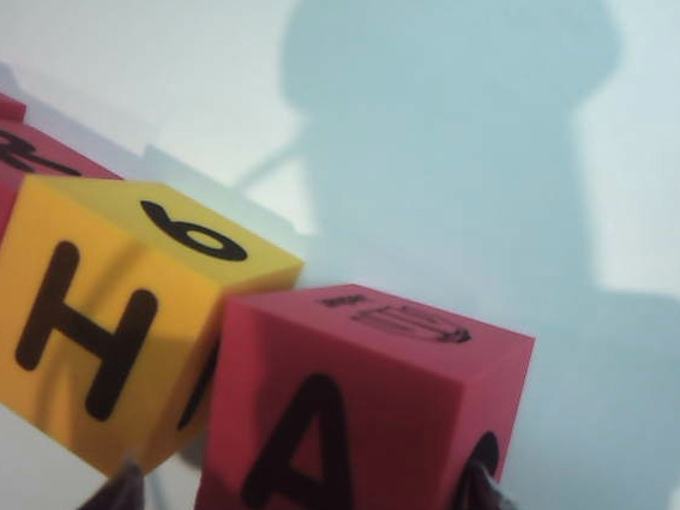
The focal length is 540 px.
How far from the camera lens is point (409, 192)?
0.144 m

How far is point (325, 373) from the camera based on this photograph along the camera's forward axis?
0.311 ft

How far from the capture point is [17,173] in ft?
0.422

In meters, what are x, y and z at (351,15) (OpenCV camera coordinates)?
(0.003, -0.063, 0.144)

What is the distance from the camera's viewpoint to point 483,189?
0.138 m

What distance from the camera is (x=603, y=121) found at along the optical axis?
12.9 centimetres

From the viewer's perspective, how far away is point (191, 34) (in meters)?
0.157

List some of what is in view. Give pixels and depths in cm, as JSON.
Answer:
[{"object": "yellow block", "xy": [97, 340], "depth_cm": 11.7}, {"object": "red block", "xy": [348, 435], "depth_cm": 9.3}]

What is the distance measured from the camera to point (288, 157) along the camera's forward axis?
152 mm

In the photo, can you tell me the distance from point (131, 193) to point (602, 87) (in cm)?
11.7

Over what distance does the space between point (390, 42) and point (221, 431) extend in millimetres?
102

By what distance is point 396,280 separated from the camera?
147 mm

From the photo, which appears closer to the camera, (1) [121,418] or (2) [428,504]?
(2) [428,504]

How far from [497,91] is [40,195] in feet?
0.353

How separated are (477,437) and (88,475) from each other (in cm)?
14.2

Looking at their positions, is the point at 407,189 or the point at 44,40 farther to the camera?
the point at 44,40

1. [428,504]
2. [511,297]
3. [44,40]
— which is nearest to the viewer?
[428,504]

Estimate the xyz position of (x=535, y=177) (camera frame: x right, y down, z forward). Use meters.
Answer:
(0.048, -0.019, 0.135)
